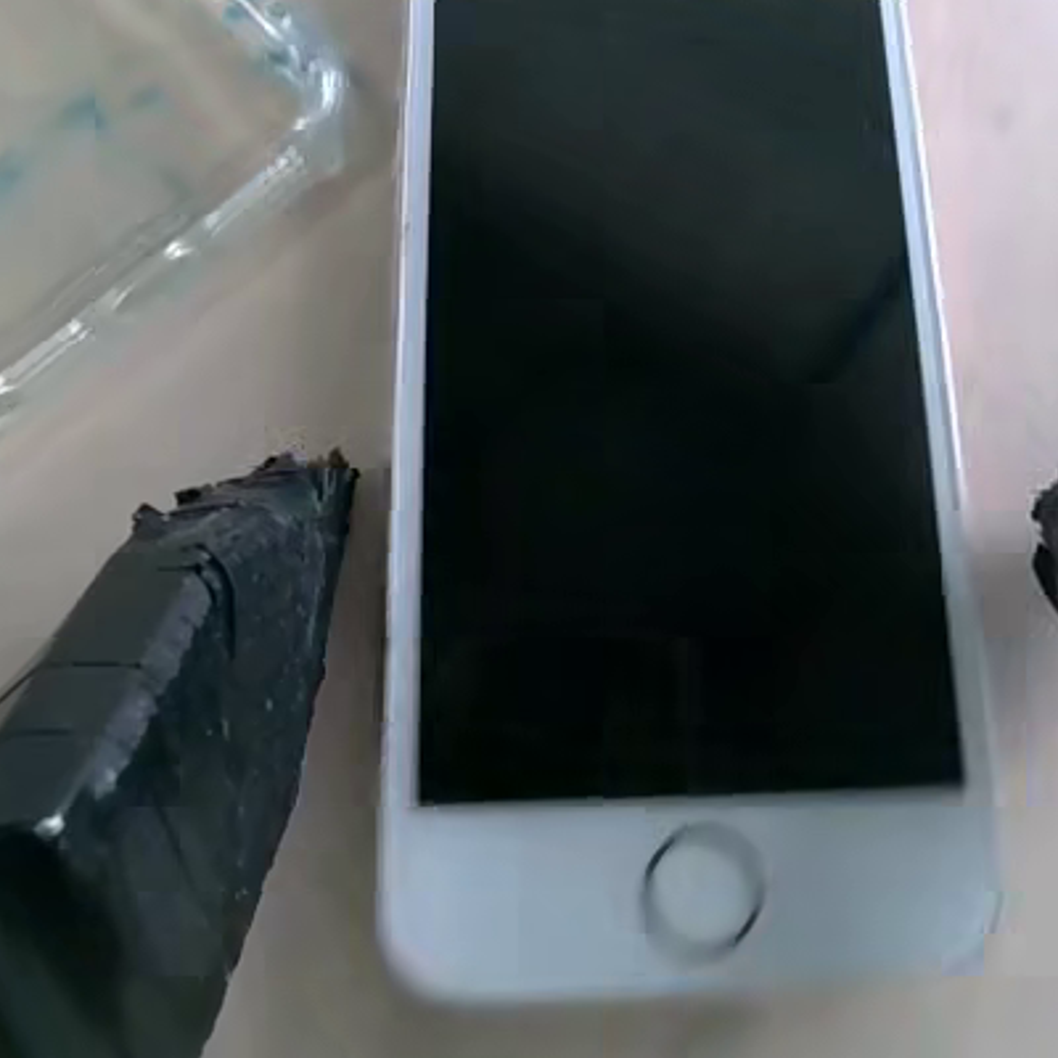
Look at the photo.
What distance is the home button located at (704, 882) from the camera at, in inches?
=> roughly 3.3in
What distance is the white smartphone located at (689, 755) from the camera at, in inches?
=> roughly 3.5in
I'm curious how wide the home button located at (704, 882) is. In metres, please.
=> roughly 0.011m
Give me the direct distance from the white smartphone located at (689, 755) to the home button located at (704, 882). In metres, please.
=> roughly 0.010m
